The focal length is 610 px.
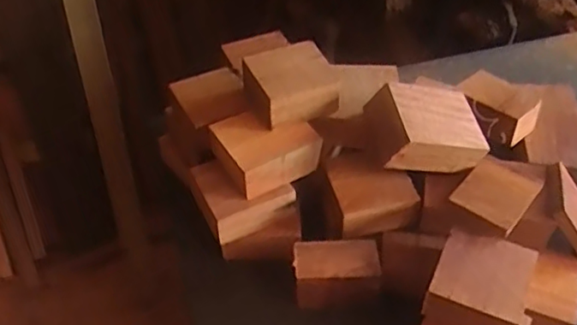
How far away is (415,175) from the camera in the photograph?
1.393 feet

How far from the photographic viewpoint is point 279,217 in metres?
0.433

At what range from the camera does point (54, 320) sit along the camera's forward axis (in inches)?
53.60

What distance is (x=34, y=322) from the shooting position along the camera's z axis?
4.467 ft

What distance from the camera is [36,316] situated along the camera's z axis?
1363 mm

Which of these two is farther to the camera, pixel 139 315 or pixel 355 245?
pixel 139 315

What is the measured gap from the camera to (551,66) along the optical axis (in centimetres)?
60.5

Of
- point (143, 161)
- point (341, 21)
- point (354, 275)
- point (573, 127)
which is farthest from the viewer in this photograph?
point (143, 161)

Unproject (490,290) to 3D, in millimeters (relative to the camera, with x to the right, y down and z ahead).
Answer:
(121, 77, 367)

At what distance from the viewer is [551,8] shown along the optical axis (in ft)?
2.537

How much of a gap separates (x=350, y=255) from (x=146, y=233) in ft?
3.551

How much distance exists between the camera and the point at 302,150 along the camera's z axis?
0.416 meters

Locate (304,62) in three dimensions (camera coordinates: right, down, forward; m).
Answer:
(0.011, -0.072, 0.439)

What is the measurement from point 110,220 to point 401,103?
1.168 metres

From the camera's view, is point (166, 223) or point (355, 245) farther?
point (166, 223)

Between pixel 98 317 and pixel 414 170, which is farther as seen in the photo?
pixel 98 317

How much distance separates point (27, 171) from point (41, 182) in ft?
0.128

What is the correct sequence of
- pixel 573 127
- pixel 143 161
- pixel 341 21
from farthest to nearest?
pixel 143 161 → pixel 341 21 → pixel 573 127

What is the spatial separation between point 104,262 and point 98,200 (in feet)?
0.480

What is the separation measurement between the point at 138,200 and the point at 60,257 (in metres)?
0.240

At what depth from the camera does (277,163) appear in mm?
410

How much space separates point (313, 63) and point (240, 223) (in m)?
0.126

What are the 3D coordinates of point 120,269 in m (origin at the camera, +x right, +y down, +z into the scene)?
(-0.386, 0.246, 1.400)
